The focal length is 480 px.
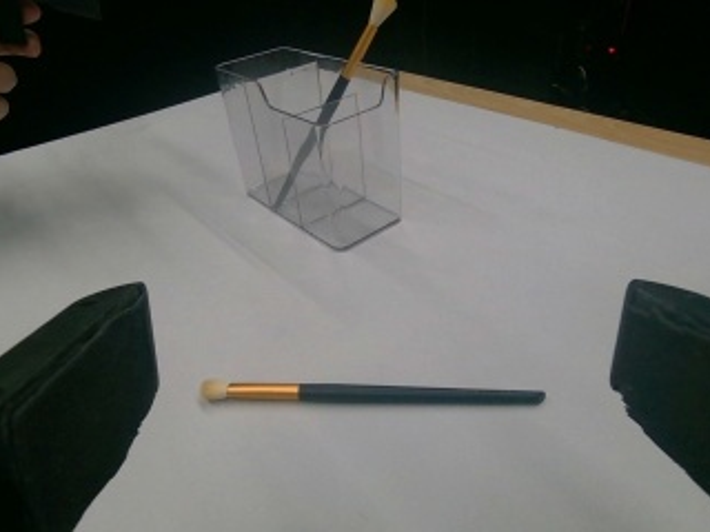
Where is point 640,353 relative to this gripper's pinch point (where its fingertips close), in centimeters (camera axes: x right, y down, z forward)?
(4.1, 0.8, -3.3)

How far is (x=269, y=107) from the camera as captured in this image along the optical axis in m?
0.30

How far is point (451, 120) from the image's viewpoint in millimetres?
485

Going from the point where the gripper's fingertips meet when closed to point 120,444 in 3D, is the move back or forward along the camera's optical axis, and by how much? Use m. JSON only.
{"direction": "back", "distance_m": 0.043}

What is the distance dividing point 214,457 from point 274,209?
7.91 inches

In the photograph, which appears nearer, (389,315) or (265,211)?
(389,315)

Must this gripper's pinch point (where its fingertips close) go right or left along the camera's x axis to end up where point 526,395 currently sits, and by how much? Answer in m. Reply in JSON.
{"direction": "right", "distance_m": 0.069}

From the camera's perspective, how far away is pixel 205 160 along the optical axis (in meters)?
0.45

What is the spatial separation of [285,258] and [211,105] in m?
0.35

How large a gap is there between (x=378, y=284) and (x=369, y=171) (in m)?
0.07

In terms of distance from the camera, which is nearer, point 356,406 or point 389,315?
point 356,406

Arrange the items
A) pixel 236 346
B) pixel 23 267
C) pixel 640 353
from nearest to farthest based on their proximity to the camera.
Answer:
pixel 640 353, pixel 236 346, pixel 23 267

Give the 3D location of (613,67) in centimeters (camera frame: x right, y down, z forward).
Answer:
(102.5, -78.9, 193.4)

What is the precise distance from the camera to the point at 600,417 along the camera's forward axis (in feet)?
0.68

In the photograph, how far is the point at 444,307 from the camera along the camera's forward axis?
0.27 meters

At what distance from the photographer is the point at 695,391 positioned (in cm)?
7.1

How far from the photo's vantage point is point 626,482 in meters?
0.18

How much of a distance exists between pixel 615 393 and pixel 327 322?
0.14 metres

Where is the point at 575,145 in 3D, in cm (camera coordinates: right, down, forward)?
(18.9, -10.4, 41.9)

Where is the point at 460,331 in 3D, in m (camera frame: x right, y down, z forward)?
(0.055, 0.034, 0.253)

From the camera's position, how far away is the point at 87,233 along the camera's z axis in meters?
0.36

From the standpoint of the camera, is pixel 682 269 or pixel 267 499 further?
pixel 682 269

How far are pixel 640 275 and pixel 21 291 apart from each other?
1.257 feet

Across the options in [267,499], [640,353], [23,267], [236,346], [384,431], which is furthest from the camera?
[23,267]

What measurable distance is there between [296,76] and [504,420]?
0.25 meters

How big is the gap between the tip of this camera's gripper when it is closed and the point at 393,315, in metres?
0.16

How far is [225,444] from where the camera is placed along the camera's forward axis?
20.8 cm
